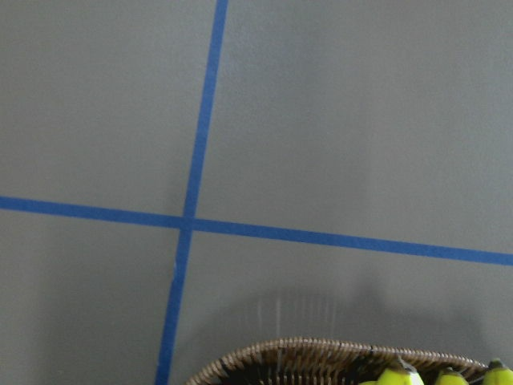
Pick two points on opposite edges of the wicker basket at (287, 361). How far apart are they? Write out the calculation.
Physical size ~ 18.5 cm
Edges: (214, 361), (476, 361)
Apparent size = 476 - 214 = 262 px
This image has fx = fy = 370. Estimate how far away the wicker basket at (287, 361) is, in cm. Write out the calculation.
Distance = focal length * physical size / apparent size = 370 * 18.5 / 262 = 26.1 cm
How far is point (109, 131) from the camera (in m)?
0.306
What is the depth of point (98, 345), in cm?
28.2
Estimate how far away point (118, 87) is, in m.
0.311
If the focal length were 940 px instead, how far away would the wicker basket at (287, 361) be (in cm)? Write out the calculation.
Distance = focal length * physical size / apparent size = 940 * 18.5 / 262 = 66.4 cm
